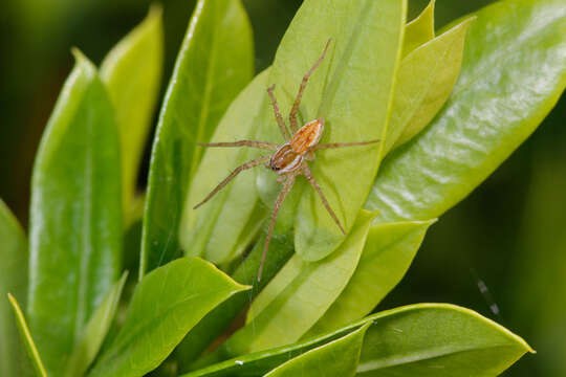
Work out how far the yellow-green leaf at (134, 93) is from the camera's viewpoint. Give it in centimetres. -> 15.2 centimeters
